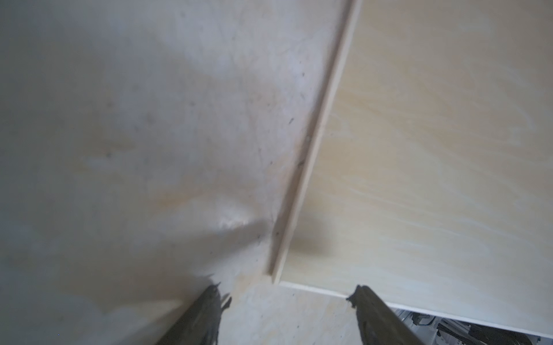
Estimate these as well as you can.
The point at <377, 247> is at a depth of 0.131 m.
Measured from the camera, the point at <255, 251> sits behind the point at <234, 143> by 0.021 m.
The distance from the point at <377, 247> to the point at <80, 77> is 0.157 m.
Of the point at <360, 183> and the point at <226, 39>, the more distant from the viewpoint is the point at <360, 183>.
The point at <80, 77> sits 0.051 m from the camera.
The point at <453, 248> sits 0.146 m from the camera.
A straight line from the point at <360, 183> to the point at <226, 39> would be 0.094 m long.
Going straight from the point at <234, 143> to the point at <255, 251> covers 0.053 m.
